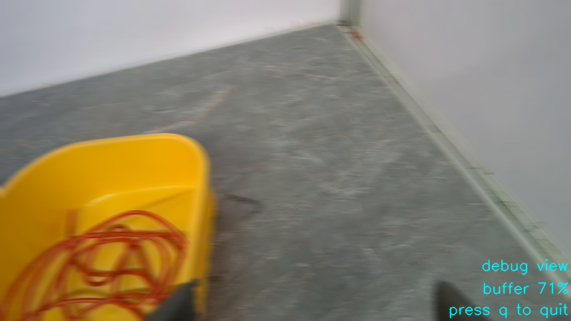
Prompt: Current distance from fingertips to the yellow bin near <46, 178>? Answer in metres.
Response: My estimate: 0.277 m.

